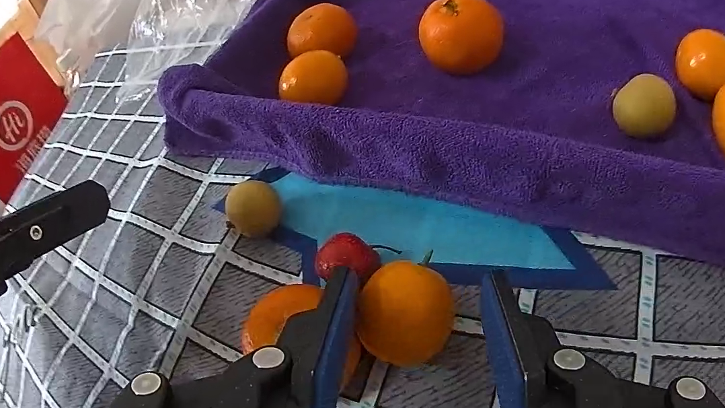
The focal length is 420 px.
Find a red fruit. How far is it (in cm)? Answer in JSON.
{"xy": [341, 250], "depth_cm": 13.9}
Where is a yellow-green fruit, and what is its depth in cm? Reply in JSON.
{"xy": [251, 204], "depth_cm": 16.3}
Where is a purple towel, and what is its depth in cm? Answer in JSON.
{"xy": [524, 140], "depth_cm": 12.9}
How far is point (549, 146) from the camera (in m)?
0.126
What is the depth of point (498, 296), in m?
0.103
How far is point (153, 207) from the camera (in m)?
0.191
